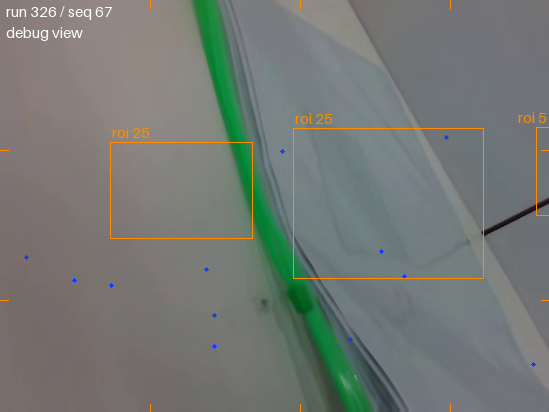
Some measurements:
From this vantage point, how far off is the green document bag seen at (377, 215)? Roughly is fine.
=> Depth: 33 cm.
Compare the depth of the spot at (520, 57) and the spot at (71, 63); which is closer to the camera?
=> It's the spot at (71, 63).
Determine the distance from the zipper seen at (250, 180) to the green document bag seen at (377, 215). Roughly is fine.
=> It comes to 11 cm.
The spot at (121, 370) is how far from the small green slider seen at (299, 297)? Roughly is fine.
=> Around 8 cm.
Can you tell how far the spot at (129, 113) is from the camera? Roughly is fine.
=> Approximately 22 cm.
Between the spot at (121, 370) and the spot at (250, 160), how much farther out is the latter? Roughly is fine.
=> I'd say 10 cm.
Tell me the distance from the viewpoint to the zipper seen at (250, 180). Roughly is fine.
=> That's 25 cm.
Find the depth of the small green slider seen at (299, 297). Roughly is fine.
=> I'd say 22 cm.
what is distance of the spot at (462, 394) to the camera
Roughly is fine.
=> Looks like 28 cm.
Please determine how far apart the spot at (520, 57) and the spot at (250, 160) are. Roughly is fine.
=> Somewhere around 30 cm.
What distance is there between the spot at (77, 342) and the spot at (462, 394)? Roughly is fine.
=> Close to 21 cm.
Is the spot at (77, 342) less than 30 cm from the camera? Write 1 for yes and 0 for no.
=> 1
